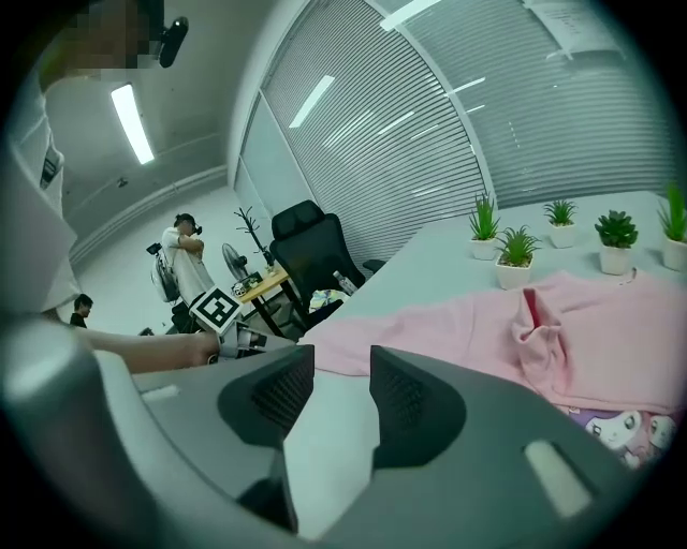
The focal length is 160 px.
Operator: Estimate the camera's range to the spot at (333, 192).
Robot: Its depth is about 1090 mm.
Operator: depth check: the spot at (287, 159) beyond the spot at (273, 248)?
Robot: yes
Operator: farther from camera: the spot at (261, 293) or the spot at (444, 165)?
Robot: I'd go with the spot at (261, 293).
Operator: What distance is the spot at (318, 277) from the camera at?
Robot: Depth: 1096 mm.
